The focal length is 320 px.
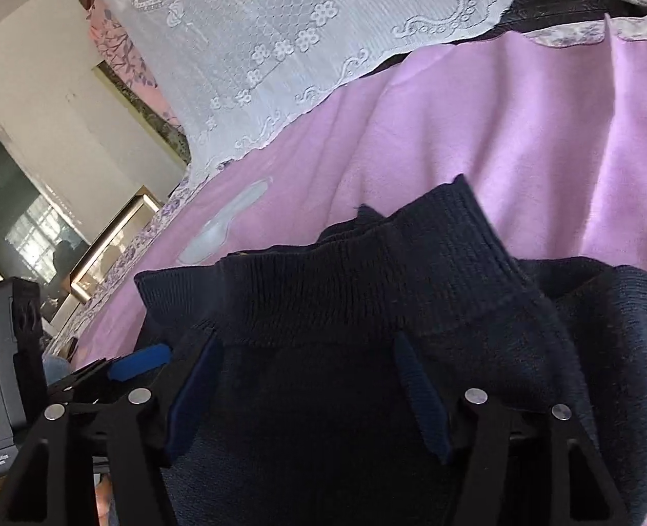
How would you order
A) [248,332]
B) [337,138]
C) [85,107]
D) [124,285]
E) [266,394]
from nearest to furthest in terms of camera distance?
[266,394] → [248,332] → [337,138] → [124,285] → [85,107]

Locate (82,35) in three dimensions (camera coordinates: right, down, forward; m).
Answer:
(-1.227, -1.159, 0.929)

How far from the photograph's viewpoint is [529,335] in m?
0.09

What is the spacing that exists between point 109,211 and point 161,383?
62.24 inches

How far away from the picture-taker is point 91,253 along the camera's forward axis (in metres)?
1.22

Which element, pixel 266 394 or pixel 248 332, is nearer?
pixel 266 394

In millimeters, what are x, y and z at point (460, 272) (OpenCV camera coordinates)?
(52, 4, 112)

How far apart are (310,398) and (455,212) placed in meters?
0.10

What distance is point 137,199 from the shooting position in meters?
1.30

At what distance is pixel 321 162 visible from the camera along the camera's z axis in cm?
30.8

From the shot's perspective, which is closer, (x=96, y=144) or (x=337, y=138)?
(x=337, y=138)

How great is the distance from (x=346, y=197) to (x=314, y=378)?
0.417ft

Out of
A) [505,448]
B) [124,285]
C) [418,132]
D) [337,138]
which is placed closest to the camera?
[505,448]

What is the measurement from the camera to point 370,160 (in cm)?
22.0

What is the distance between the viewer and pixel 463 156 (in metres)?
0.18

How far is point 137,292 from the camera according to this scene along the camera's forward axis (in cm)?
44.1

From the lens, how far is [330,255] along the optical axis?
148 millimetres

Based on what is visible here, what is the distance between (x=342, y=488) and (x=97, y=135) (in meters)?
1.68

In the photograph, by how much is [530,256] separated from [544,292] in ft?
0.10

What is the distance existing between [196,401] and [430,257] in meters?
0.10

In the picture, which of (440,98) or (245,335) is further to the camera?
(440,98)

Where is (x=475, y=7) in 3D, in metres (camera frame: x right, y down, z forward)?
(0.206, -0.331, 0.276)

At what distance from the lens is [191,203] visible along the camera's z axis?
0.59m
